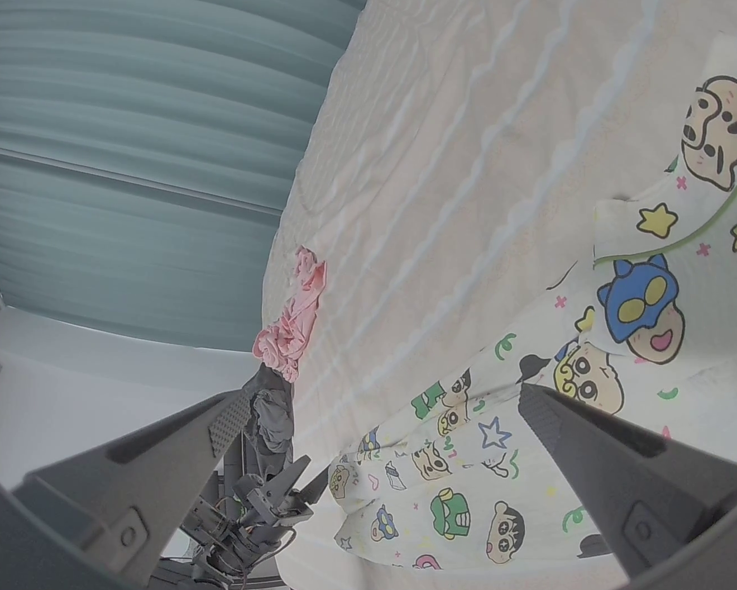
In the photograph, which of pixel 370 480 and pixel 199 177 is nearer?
pixel 370 480

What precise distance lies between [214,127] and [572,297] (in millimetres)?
1594

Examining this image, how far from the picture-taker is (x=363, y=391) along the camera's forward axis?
0.398 m

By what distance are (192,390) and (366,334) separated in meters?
2.537

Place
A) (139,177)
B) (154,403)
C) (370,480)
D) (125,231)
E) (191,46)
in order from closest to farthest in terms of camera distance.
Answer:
(370,480), (191,46), (139,177), (125,231), (154,403)

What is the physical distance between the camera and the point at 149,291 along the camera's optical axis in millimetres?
1862

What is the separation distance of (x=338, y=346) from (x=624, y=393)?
428mm

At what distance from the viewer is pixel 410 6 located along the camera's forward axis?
395mm

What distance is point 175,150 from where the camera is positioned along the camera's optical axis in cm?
121.2

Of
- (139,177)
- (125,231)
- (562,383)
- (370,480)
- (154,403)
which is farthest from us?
(154,403)

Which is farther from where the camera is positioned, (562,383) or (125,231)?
(125,231)

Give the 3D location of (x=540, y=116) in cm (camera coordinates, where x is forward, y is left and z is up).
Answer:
(18.2, -14.0, 14.0)

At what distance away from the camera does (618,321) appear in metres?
0.114

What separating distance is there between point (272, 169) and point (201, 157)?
38.8 centimetres

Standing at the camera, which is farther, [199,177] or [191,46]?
[199,177]

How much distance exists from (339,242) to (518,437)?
47.3cm

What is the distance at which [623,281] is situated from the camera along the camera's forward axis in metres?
0.116

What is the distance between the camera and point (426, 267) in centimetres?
30.8

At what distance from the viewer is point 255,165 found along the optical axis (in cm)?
139.1

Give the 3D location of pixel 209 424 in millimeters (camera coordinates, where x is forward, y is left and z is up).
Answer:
(72, 43, -37)

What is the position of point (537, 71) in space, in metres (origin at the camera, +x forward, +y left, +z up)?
(0.179, -0.147, 0.187)

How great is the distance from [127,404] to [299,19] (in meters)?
2.903

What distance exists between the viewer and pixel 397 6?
17.61 inches
